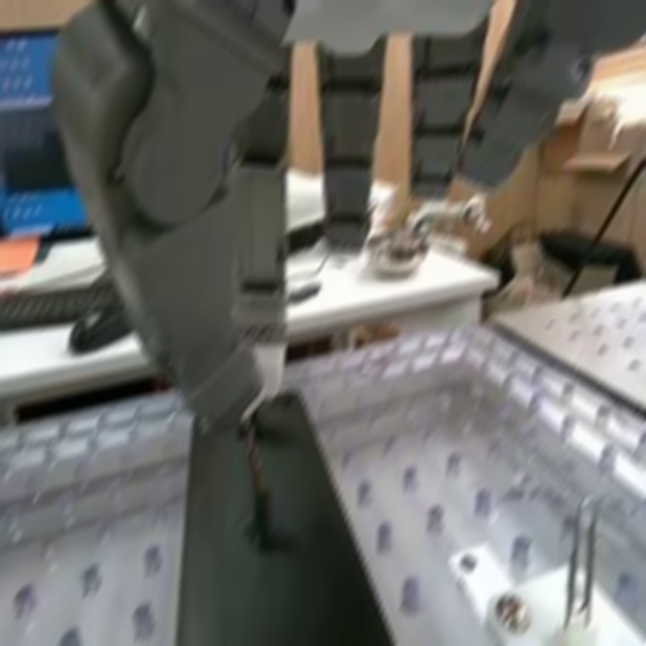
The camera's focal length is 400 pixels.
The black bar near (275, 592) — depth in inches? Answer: 5.7 inches from the camera.
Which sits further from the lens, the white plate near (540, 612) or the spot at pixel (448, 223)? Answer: The spot at pixel (448, 223) lies farther out.
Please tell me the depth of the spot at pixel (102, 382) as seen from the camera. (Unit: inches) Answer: It's about 22.4 inches away.
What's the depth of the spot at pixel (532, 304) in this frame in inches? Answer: Approximately 81.1 inches.
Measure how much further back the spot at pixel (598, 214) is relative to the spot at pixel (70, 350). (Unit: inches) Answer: Roughly 74.5 inches farther from the camera.
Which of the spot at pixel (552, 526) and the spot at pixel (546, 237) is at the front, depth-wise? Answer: The closer one is the spot at pixel (552, 526).
